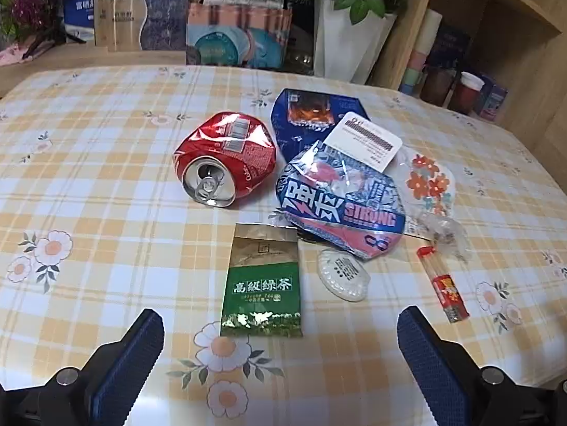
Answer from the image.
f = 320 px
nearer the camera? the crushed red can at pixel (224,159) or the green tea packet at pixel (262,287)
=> I'd say the green tea packet.
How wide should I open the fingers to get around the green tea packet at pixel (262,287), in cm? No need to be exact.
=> Somewhere near 6 centimetres.
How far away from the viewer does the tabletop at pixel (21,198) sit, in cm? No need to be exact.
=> Roughly 26 centimetres from the viewpoint.
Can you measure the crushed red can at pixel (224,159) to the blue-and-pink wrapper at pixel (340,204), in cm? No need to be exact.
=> Approximately 11 centimetres.
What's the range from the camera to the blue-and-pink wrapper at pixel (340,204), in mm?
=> The camera is 286 millimetres from the blue-and-pink wrapper at pixel (340,204).
